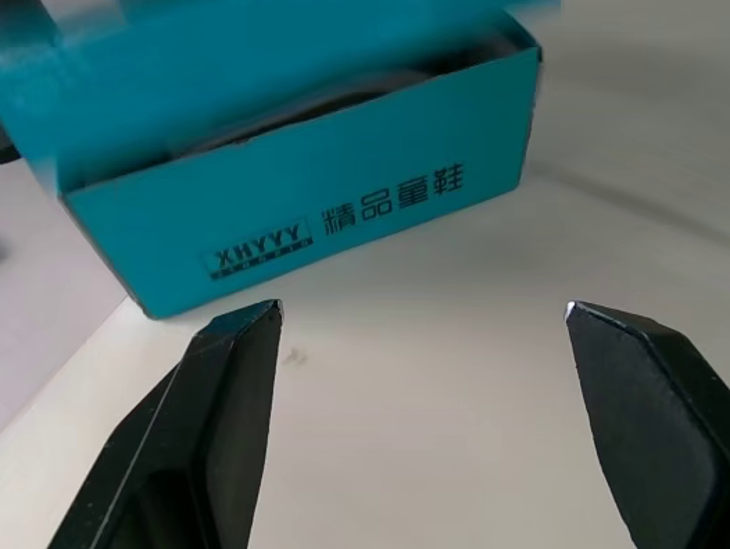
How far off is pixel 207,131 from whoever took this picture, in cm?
22.2

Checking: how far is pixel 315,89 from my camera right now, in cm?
22.5

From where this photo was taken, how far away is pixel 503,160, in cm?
29.6

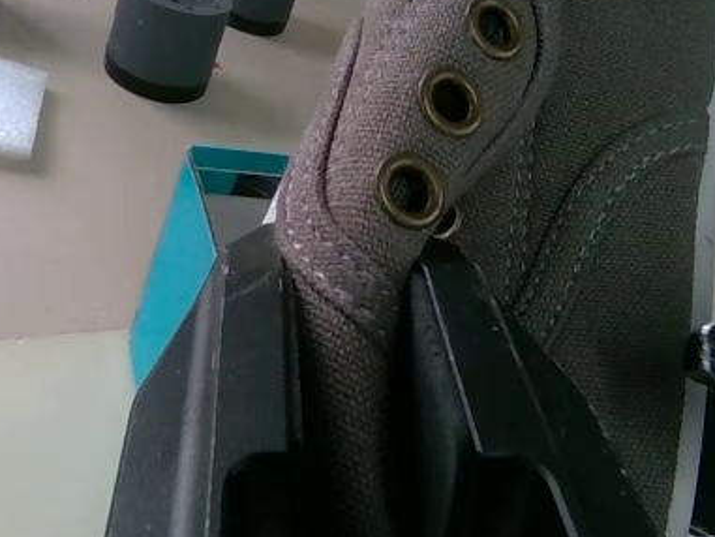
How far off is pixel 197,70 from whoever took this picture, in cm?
40.4

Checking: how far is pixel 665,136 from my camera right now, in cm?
11.2

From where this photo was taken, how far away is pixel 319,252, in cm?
7.6

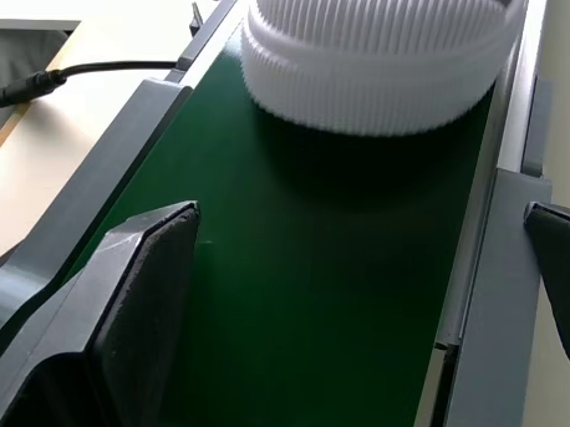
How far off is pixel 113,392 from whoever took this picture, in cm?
6.4

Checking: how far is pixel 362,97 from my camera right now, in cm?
10.8

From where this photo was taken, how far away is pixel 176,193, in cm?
12.4

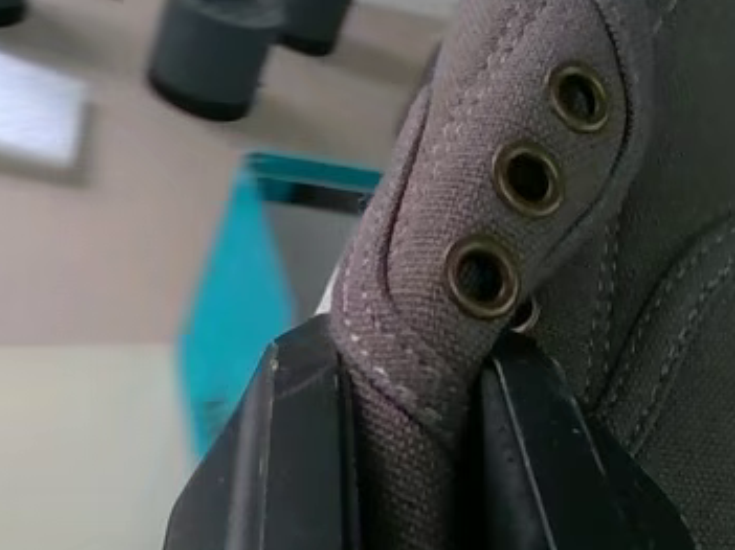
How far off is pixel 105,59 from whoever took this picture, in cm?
44.9

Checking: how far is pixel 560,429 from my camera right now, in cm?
6.9

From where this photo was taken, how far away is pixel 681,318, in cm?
10.1

